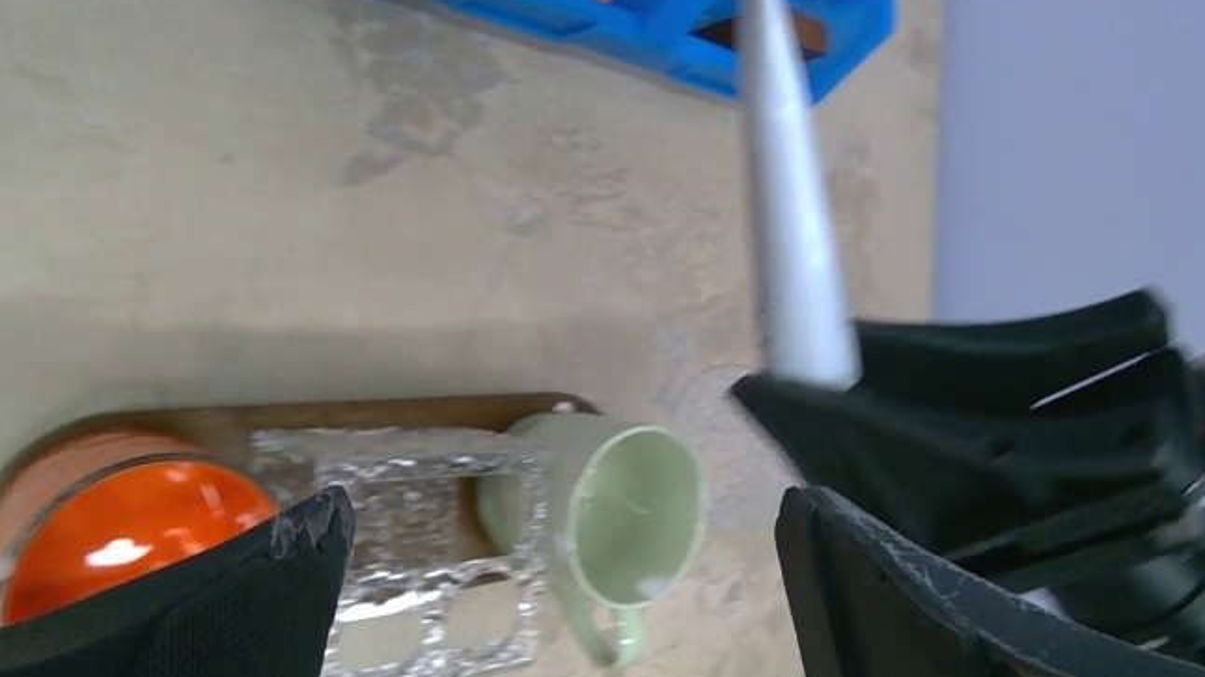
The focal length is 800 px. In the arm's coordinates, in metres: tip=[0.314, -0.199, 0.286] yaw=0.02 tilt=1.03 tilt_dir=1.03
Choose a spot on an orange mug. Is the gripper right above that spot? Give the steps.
Orange mug: at (125, 500)
Where the gripper would land: (207, 420)
Offset right in the picture ≈ -0.044 m
Offset up in the picture ≈ -0.018 m
Picture right, in the arm's axes = (cos(yaw), sin(yaw)) = (cos(0.02), sin(0.02)) = (1.000, 0.020)
Picture up, in the arm's axes = (-sin(yaw), cos(yaw)) = (-0.020, 1.000)
Move = offset right · picture right + offset up · picture up = -0.044 · (1.000, 0.020) + (-0.018) · (-0.020, 1.000) = (-0.044, -0.019) m
Target = tip + move = (0.314, -0.199) + (-0.044, -0.019) = (0.270, -0.218) m
Distance to move = √((-0.044)² + (-0.019)²) = 0.048 m
Lined up (within 0.02 m)? 0.048 ≥ 0.02, so no
